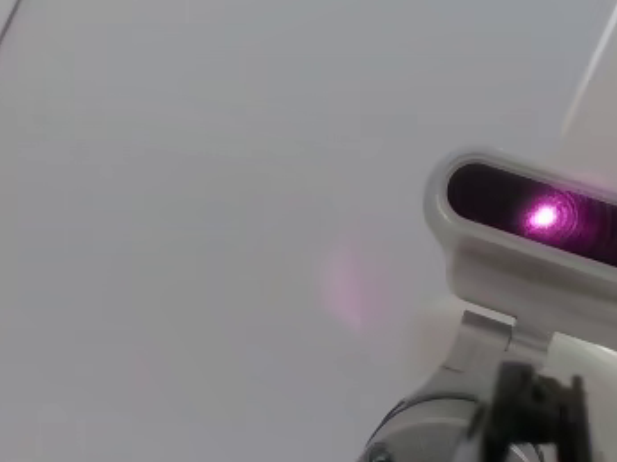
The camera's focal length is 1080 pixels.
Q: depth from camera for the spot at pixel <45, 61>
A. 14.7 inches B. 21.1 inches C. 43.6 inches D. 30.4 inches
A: D. 30.4 inches
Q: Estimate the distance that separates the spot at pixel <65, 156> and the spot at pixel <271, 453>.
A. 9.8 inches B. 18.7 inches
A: A. 9.8 inches
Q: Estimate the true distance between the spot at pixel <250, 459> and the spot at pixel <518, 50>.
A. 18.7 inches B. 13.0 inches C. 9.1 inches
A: B. 13.0 inches
